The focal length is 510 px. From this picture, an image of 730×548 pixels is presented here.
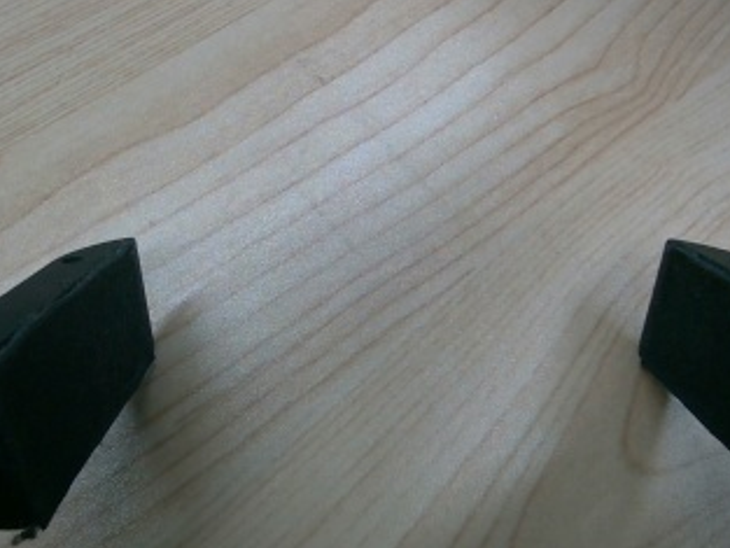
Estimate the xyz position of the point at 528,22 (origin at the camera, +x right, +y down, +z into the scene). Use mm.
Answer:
(42, -64, 129)

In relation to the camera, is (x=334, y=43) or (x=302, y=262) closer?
(x=302, y=262)

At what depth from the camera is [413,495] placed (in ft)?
0.288

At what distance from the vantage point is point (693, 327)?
76 mm

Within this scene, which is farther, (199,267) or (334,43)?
(334,43)

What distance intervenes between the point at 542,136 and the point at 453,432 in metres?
0.069

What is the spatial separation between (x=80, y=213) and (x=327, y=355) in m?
0.061

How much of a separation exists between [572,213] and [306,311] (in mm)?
60

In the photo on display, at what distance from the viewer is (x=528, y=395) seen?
9.5 centimetres

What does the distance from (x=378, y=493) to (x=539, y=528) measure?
1.10 inches

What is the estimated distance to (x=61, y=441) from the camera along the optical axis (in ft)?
0.203

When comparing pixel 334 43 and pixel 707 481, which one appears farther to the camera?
pixel 334 43

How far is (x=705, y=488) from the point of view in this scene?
3.52 inches

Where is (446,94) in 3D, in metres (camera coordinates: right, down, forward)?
(0.019, -0.042, 0.120)

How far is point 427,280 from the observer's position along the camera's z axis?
4.03 inches

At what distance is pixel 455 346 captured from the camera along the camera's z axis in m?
0.098

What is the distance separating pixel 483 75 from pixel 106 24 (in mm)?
95

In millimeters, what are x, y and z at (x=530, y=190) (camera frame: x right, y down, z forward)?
(36, -18, 111)

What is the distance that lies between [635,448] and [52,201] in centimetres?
12.6

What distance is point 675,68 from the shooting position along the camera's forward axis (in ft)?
0.408

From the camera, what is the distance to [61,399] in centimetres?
6.2
